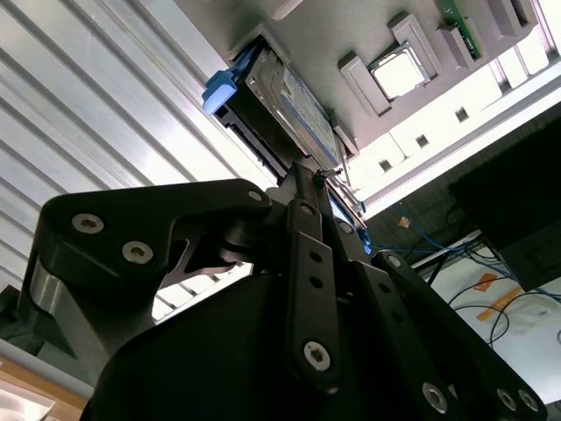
**Less than 10 centimeters from the camera: is that where the square chip at (398, 74) is? Return a boolean.**
false

**Work out how far the holder at (364, 84) is from the camera's viewpoint. Use cm.**
28.4 centimeters.

**Work out whether the spot at pixel (457, 201) or the spot at pixel (52, 148) is the more distant one.**
The spot at pixel (457, 201) is further away.

**what depth is the spot at pixel (364, 282) at
Use cm.**
Estimated at 9.2 centimeters.

**Which lies at the greater depth: the spot at pixel (530, 195) or the spot at pixel (444, 163)?**
It's the spot at pixel (530, 195).

